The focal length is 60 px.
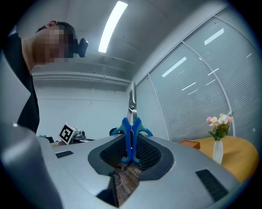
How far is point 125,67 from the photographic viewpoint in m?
2.401

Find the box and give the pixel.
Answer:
[189, 144]

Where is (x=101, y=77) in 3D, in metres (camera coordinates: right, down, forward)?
(-0.935, -0.826, 1.761)

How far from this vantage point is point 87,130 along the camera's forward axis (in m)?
1.473

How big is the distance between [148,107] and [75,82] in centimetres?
261.7

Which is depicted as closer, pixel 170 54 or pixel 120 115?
pixel 170 54

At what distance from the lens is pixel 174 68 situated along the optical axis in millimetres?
936

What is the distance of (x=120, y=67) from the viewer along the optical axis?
7.464 ft

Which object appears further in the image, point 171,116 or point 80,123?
point 80,123

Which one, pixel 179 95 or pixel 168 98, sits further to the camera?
pixel 168 98

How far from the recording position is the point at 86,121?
1.545m

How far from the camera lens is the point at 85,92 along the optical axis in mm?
1821

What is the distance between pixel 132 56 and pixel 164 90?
6.209ft

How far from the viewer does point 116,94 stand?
2320mm

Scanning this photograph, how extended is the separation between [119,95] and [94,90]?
920 millimetres

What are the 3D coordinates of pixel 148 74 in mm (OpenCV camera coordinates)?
(453, -766, 1492)

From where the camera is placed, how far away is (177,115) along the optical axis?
920 mm

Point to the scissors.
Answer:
(131, 132)

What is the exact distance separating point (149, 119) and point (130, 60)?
2.285 metres
